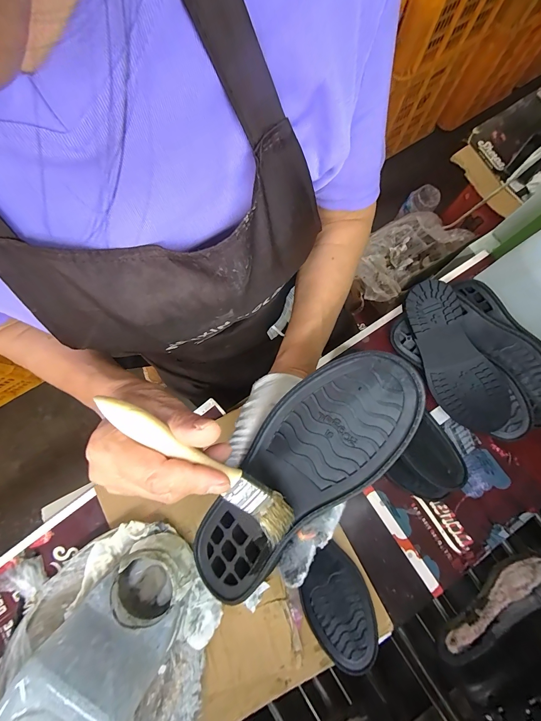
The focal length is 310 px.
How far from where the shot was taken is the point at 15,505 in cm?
116.2

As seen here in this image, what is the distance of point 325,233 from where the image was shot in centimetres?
32.0

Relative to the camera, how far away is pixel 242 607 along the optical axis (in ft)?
1.207

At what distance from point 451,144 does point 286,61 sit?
1.955 m

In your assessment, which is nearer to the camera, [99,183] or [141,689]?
[99,183]

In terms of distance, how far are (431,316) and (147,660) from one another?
48.8cm

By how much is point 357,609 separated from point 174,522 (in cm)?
24.1

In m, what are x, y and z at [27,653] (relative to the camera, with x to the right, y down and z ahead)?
(-0.273, 0.328, 0.345)

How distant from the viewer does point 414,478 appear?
0.390m

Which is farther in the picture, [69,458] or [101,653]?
[69,458]

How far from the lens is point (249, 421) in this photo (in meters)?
0.246

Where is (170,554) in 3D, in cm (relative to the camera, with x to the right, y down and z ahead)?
(-10.8, 21.0, 33.4)

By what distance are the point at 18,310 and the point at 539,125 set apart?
1.524m

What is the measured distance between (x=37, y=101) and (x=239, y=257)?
0.110m

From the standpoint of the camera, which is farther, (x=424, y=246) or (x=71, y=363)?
(x=424, y=246)

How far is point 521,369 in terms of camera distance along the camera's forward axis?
401 mm

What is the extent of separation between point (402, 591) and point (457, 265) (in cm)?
49.1

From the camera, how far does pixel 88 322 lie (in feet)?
0.761

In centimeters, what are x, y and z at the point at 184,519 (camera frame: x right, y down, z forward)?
(-10.8, 20.0, 38.7)

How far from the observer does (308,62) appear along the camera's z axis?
0.518ft

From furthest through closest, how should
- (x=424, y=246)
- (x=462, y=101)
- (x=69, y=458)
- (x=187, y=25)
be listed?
(x=462, y=101) → (x=69, y=458) → (x=424, y=246) → (x=187, y=25)

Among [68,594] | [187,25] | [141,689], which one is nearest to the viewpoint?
[187,25]

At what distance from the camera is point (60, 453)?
1.243 m
